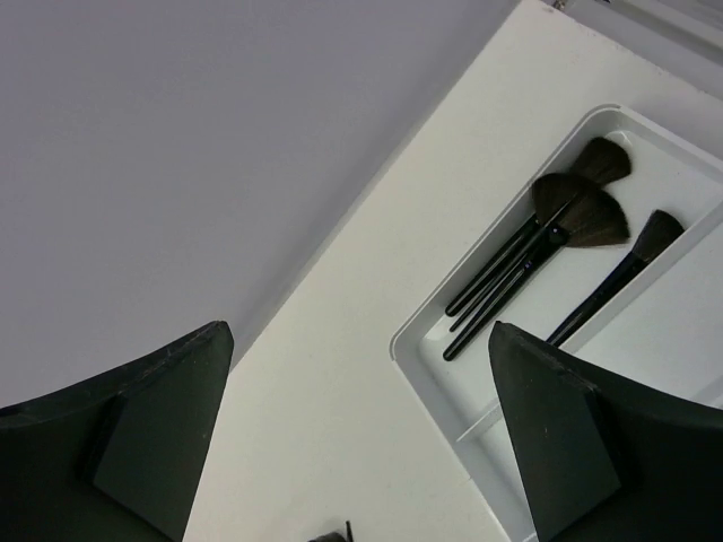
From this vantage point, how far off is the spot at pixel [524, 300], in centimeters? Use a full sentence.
The camera is separated from the spot at pixel [524, 300] by 36.3 centimeters.
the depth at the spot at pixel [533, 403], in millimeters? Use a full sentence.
The estimated depth of the spot at pixel [533, 403] from the camera is 109 millimeters.
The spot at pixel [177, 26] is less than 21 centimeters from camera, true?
No.
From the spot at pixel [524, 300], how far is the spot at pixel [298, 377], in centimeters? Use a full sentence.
The real-world distance between the spot at pixel [524, 300] and the spot at pixel [298, 377] is approximately 30.3 centimeters.
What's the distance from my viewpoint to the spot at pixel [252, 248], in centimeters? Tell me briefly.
The spot at pixel [252, 248] sits 54.6 centimeters from the camera.
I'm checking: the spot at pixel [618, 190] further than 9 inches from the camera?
Yes.
